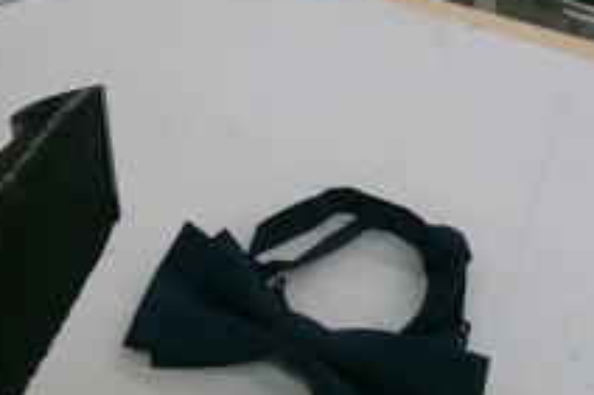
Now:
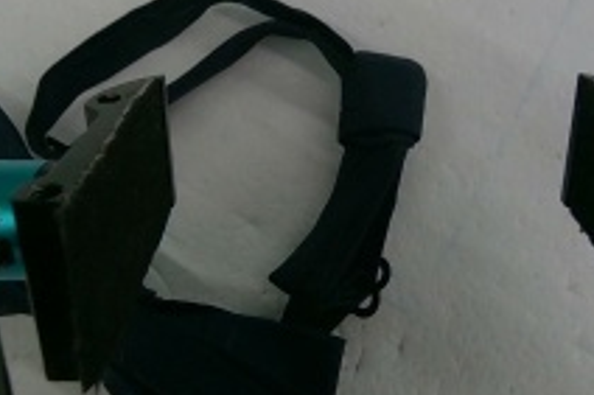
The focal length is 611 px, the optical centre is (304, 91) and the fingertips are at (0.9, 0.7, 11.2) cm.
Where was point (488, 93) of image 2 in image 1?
[498, 258]
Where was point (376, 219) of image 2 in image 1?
[458, 296]
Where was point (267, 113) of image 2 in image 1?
[375, 268]
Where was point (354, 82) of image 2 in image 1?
[430, 236]
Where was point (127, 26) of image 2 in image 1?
[299, 209]
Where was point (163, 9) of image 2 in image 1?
[316, 204]
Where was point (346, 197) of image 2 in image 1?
[433, 290]
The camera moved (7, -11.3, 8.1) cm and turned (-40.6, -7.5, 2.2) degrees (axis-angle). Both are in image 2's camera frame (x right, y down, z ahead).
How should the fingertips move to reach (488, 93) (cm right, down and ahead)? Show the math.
In image 1: (498, 258)
Lens distortion: small
Without the rotation = (498, 258) rotated by (40.6, 7.5, -2.2) degrees = (610, -213)
Shift in y = -213 − 93 = -306 px
Pixels from centre = -213 − 91 = -304 px
Depth = (focal length × move down − pixels from centre × move ahead) / shift = (611 × (-11.3) − (-304) × 8.1) / (-306) = (-6904.3 − (-2462.4)) / (-306) = -4441.9 / (-306) = 14.5 cm
Right of the camera = (x − centre x) × depth / focal length = (488 − 304) × 14.5 / 611 = 4.4 cm
Down from the camera = (y − centre y) × depth / focal length = (93 − 91) × 14.5 / 611 = 0.0 cm
Offset = (right, down, depth) − fingertips = (4.4, 0.0, 14.5) − (0.9, 0.7, 11.2) = (3.5, -0.7, 3.3) cm
Between the fingers? no
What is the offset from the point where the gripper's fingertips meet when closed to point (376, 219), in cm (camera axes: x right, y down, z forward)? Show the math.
In image 1: (458, 296)
Lens distortion: small
Without the rotation = (458, 296) rotated by (40.6, 7.5, -2.2) degrees = (555, -167)
Shift in y = -167 − 219 = -386 px
Pixels from centre = -167 − 91 = -258 px
Depth = (focal length × move down − pixels from centre × move ahead) / shift = (611 × (-11.3) − (-258) × 8.1) / (-386) = (-6904.3 − (-2089.8)) / (-386) = -4814.5 / (-386) = 12.5 cm
Right of the camera = (x − centre x) × depth / focal length = (376 − 304) × 12.5 / 611 = 1.5 cm
Down from the camera = (y − centre y) × depth / focal length = (219 − 91) × 12.5 / 611 = 2.6 cm
Offset = (right, down, depth) − fingertips = (1.5, 2.6, 12.5) − (0.9, 0.7, 11.2) = (0.6, 1.9, 1.3) cm
Between the fingers? no
